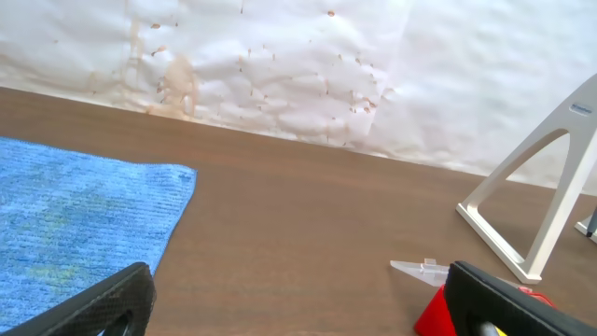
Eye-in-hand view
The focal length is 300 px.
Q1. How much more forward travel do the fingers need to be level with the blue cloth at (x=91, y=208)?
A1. roughly 7.4 inches

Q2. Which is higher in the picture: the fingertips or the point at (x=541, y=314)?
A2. the fingertips

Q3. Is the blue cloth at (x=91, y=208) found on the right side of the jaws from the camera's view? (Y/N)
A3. N

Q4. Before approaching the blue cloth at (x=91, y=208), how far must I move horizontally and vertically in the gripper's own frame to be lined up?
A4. left: 9.1 inches; down: 4.3 inches

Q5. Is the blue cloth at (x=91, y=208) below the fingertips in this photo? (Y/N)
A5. N

